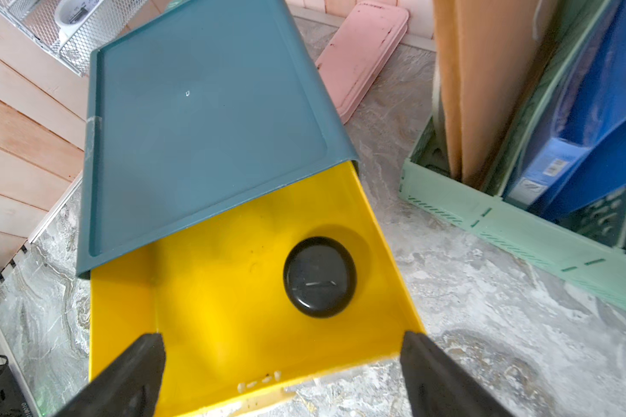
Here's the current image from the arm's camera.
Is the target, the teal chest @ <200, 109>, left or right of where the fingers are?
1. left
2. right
1. left
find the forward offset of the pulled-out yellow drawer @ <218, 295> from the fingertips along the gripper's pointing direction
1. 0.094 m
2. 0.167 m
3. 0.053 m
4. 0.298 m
1. 0.094 m
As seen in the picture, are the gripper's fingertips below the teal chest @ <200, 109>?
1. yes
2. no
1. yes
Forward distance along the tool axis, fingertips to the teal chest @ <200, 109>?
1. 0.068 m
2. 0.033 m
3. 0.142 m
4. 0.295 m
3. 0.142 m
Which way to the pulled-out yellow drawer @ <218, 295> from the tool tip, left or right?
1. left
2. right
1. left
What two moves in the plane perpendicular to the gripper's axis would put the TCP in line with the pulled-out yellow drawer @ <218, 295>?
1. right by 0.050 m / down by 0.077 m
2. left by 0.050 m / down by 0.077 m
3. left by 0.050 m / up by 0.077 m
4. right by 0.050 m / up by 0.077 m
2. left by 0.050 m / down by 0.077 m
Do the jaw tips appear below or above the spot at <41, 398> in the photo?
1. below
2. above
2. above
